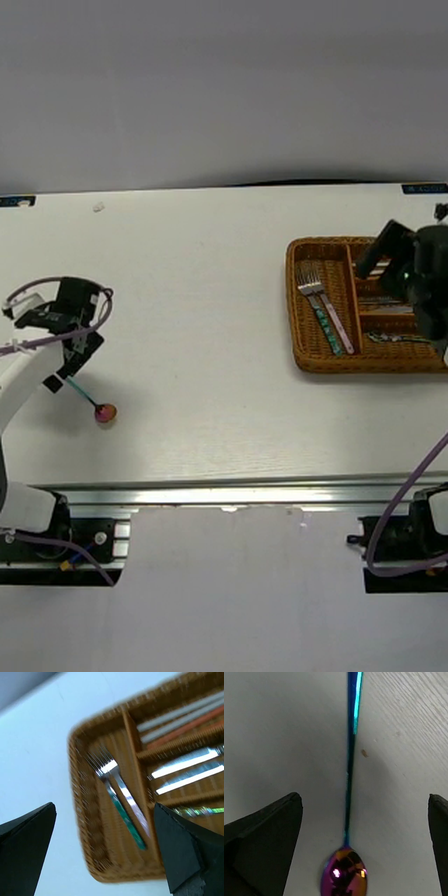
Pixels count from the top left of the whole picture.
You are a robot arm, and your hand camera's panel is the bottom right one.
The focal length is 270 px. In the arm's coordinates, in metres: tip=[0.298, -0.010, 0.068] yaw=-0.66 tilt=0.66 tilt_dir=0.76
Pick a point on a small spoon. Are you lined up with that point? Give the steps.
Small spoon: at (346, 827)
Where the gripper would land if lowered vertically: (358, 772)
Error right in the picture ≈ -0.010 m
Error up in the picture ≈ -0.048 m
Picture right, in the arm's axes = (cos(yaw), sin(yaw)) = (cos(-0.66), sin(-0.66)) = (0.790, -0.613)
Picture up, in the arm's axes = (-sin(yaw), cos(yaw)) = (0.613, 0.790)
Move = error right × picture right + error up × picture up = -0.010 × (0.790, -0.613) + (-0.048) × (0.613, 0.790) = (-0.037, -0.032) m
New position = tip + move = (0.298, -0.010) + (-0.037, -0.032) = (0.261, -0.042) m
Distance to move = √((-0.037)² + (-0.032)²) = 0.049 m
Lined up (within 0.02 m)? 0.049 ≥ 0.02, so no
